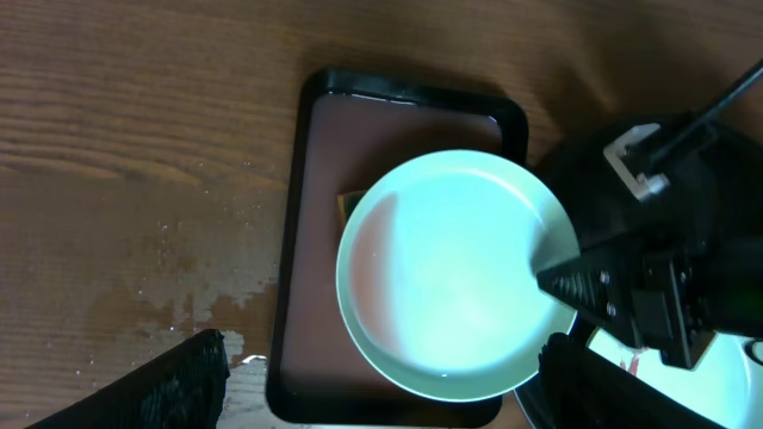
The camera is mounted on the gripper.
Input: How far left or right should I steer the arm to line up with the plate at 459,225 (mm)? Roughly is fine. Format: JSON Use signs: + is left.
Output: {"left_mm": -59}
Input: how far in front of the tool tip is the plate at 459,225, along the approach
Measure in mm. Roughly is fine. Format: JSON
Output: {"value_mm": 198}
